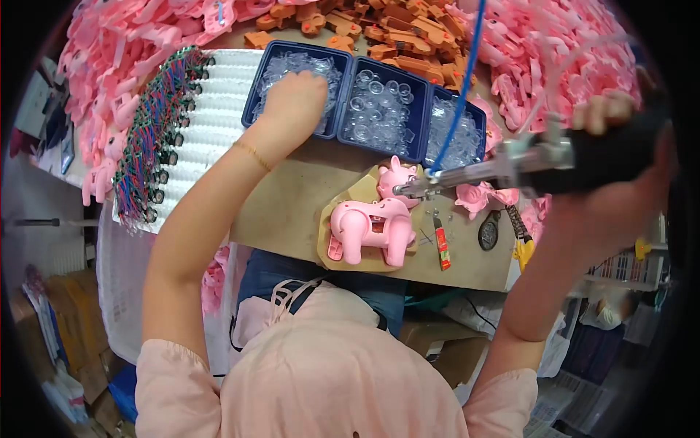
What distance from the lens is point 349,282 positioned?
1.552 feet

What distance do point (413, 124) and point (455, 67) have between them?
20.4 centimetres

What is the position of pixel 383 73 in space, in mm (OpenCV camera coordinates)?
(72, -260, 324)

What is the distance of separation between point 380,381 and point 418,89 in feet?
1.479

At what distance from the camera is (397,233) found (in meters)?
0.297

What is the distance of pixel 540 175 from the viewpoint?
0.091 metres

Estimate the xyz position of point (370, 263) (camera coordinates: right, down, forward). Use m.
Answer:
(0.042, 0.063, 0.344)

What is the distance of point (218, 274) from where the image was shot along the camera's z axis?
0.847 metres

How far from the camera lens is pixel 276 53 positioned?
279 millimetres

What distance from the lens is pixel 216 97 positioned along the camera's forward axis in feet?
0.956

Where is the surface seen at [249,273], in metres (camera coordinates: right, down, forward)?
(-0.205, 0.109, 0.451)

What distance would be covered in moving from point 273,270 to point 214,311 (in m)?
0.661

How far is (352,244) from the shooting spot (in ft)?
0.921

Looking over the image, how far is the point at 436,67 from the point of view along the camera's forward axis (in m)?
0.343

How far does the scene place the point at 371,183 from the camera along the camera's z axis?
1.076 ft
